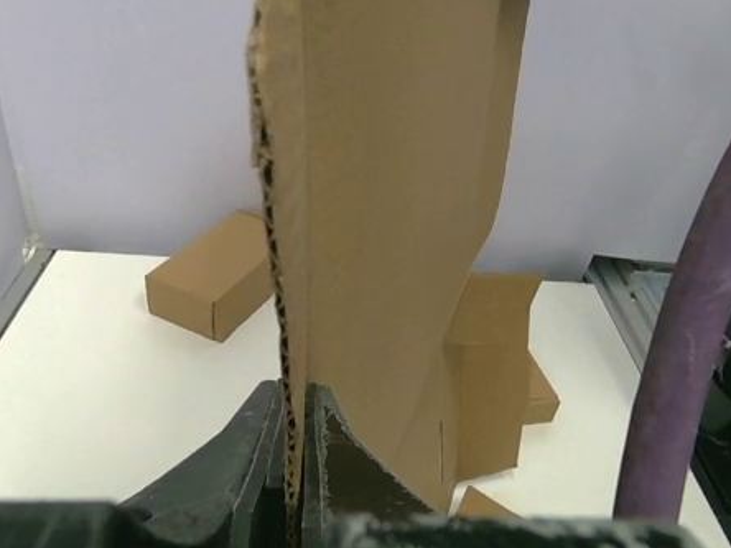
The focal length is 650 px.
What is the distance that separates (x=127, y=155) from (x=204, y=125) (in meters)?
0.108

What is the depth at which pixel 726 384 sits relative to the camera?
23.69 inches

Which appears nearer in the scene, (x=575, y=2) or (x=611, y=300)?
(x=575, y=2)

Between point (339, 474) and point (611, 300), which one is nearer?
point (339, 474)

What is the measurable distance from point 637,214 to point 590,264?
8.8cm

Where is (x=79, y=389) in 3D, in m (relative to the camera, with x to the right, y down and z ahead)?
(-0.282, 0.113, 0.611)

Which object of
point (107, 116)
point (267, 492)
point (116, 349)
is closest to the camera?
point (267, 492)

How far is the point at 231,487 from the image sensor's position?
0.266ft

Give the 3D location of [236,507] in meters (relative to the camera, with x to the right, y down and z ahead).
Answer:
(-0.015, 0.028, 0.073)

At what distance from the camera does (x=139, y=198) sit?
32.46 inches

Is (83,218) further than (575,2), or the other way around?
(83,218)

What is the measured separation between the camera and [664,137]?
80.6 centimetres

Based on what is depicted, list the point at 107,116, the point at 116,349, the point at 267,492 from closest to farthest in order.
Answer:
the point at 267,492 → the point at 116,349 → the point at 107,116

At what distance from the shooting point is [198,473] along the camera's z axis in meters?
0.086

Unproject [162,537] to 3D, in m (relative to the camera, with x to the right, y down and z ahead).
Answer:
(-0.013, 0.017, 0.040)

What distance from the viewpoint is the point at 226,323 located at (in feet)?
2.274

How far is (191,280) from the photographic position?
0.692 m

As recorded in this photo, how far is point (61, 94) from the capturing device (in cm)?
74.7

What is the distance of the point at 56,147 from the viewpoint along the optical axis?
30.81 inches

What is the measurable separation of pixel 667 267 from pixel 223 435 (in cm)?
90.9

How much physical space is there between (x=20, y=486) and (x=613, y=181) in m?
0.741

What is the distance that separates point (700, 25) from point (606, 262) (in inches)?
11.94

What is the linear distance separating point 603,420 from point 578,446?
0.051 metres
